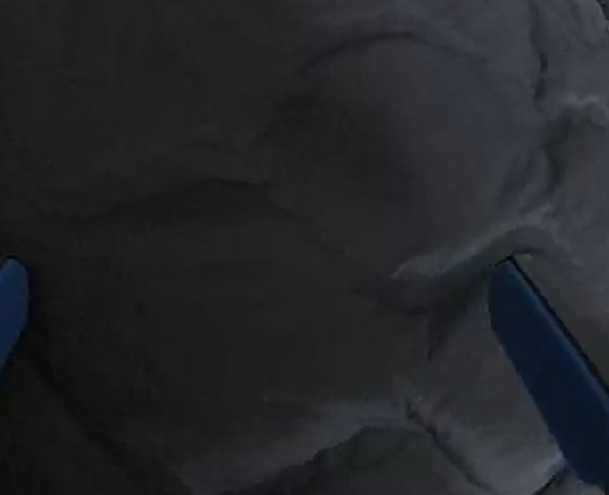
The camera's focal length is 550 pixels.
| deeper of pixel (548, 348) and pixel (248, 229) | pixel (248, 229) |
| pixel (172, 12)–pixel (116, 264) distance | 0.058 m |
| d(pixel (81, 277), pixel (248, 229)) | 0.037 m |
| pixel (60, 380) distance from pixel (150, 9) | 0.085 m |
